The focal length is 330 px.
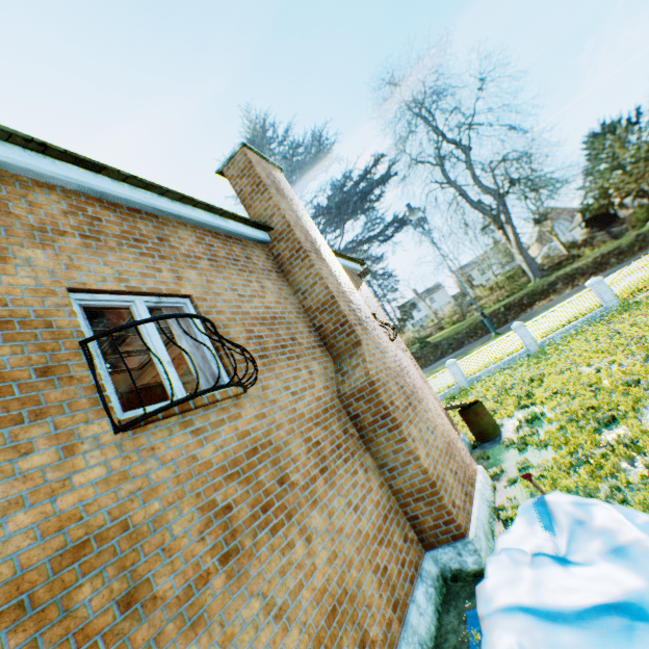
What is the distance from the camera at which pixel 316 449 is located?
5.68 metres

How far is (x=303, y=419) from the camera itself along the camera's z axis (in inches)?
231

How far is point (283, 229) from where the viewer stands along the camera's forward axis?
8.45 m

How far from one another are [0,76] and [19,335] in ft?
262

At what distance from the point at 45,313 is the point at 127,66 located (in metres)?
78.4

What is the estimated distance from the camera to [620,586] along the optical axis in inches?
119

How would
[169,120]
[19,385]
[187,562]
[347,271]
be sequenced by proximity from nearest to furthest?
[19,385] < [187,562] < [347,271] < [169,120]

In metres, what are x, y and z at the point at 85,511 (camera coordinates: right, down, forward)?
(-2.06, 1.61, 2.88)

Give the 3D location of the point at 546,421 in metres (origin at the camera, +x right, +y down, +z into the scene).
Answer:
(7.01, 3.07, 10.44)

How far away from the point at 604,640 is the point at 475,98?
249 feet

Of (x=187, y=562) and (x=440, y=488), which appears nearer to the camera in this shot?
(x=187, y=562)

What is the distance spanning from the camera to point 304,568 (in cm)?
416

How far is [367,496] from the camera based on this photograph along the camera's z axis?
6.03 meters

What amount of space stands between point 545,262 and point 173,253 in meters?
77.8

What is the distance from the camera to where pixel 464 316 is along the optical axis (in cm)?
7816

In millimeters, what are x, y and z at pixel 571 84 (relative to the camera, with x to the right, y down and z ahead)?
(39218, -38034, 52678)

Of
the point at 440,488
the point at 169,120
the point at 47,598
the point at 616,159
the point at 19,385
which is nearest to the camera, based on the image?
the point at 47,598

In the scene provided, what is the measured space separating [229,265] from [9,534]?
17.1 feet

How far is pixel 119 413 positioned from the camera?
3.59 m

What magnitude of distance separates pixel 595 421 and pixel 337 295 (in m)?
7.41

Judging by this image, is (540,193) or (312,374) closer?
(312,374)

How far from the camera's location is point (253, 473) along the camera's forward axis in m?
4.41

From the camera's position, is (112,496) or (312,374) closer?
(112,496)
